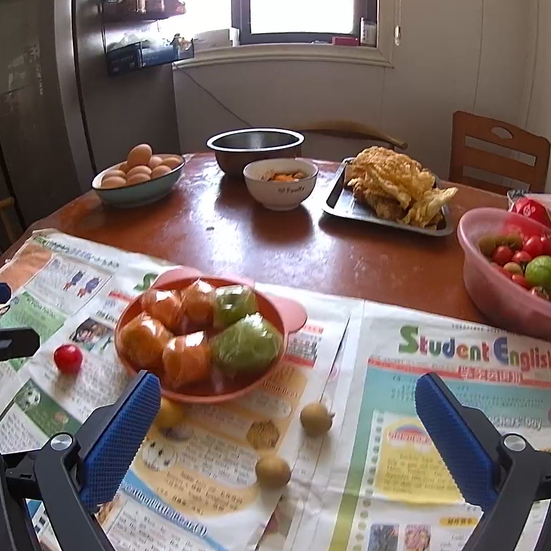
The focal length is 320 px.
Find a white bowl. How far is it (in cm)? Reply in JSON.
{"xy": [278, 195], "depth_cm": 44.3}
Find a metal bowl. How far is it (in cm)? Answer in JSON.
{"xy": [289, 146], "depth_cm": 52.4}
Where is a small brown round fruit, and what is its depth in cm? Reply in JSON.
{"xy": [272, 471], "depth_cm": 17.6}
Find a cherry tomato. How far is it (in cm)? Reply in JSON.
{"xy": [68, 356], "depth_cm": 23.5}
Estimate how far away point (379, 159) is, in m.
0.450
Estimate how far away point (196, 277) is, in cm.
31.1
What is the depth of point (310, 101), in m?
1.108
